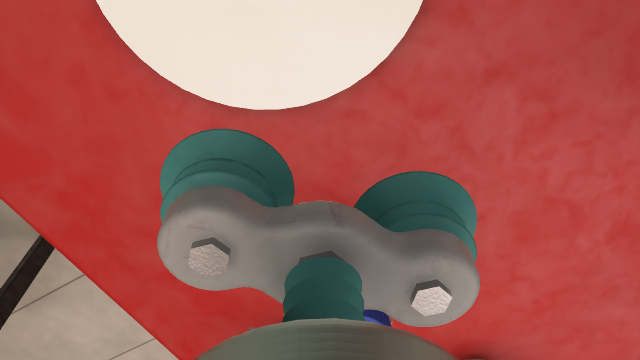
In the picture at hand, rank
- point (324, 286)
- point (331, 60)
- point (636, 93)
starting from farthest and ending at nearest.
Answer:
1. point (636, 93)
2. point (331, 60)
3. point (324, 286)

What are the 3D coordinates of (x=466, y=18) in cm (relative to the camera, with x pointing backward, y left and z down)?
(-43.6, -12.1, -13.3)

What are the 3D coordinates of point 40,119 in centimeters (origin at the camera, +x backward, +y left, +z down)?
(-48.3, 25.5, -5.5)

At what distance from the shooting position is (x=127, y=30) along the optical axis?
0.42 meters

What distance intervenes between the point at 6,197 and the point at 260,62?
301 mm

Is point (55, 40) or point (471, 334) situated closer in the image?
point (55, 40)

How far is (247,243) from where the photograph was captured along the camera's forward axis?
108 mm

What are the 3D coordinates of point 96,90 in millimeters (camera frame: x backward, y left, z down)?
(-468, 198, -79)

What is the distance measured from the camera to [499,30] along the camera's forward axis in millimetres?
441

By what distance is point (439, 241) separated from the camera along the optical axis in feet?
0.37

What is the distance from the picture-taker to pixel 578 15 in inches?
17.13

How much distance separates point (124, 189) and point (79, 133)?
68 millimetres

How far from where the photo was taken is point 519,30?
0.44 metres

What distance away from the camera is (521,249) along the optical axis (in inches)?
22.19

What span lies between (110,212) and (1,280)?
1.32m

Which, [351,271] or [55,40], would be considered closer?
[351,271]

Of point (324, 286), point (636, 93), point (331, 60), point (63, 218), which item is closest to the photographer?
point (324, 286)

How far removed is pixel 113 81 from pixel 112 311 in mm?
1378

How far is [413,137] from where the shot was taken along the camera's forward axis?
0.49 meters

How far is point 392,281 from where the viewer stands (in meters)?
0.11

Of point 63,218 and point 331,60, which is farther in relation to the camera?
point 63,218

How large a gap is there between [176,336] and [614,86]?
534 millimetres

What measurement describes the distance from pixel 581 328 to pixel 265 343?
66.3 centimetres
